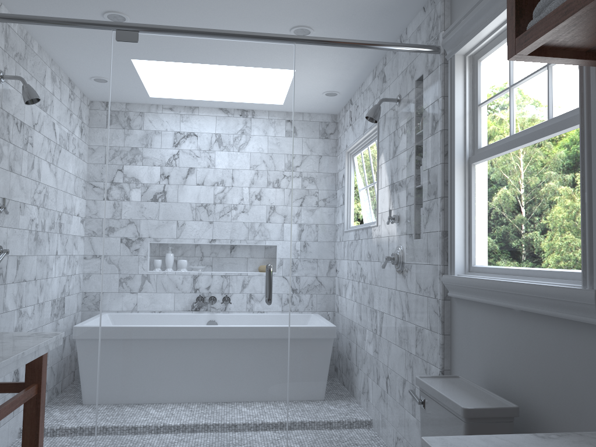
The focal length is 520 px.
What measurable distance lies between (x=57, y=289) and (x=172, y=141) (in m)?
2.52

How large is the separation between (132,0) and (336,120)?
17.1ft

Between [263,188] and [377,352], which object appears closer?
[377,352]

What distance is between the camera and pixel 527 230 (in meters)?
12.5

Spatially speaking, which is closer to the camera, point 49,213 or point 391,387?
point 391,387

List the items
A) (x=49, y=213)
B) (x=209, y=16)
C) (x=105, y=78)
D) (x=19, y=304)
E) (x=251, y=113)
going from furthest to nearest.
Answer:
(x=251, y=113) → (x=105, y=78) → (x=49, y=213) → (x=19, y=304) → (x=209, y=16)

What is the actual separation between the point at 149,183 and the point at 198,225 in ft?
2.91

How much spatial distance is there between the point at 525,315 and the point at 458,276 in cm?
47

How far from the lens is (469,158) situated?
2.35 m

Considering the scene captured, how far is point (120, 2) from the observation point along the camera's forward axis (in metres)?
2.77

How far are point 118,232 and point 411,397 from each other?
3.97 m

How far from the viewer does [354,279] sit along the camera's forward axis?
20.1ft

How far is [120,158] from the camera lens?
6880 mm

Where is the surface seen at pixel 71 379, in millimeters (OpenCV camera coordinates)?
(-2487, 1714, 5663)

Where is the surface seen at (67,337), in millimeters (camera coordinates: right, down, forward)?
(-2525, 1248, 5662)

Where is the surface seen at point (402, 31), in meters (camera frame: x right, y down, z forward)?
(0.62, -1.14, 3.07)

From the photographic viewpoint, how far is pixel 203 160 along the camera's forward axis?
7000 millimetres

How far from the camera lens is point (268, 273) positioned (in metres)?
2.29

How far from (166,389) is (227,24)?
11.8ft

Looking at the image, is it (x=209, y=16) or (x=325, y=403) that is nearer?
(x=209, y=16)

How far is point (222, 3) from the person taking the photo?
2.77 m

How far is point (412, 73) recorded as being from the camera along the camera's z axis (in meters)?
6.53

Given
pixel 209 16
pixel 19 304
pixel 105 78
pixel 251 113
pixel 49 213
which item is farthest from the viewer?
pixel 251 113
